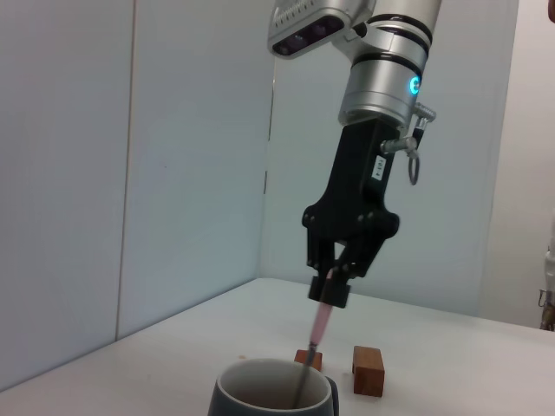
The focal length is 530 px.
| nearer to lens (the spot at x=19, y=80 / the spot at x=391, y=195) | The spot at x=19, y=80 |
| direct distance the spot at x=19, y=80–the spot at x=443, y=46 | 0.671m |
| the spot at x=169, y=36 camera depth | 0.665m |
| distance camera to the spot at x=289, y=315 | 0.788m |
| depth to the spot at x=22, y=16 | 0.468m |
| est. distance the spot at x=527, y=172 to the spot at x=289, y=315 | 2.015m |
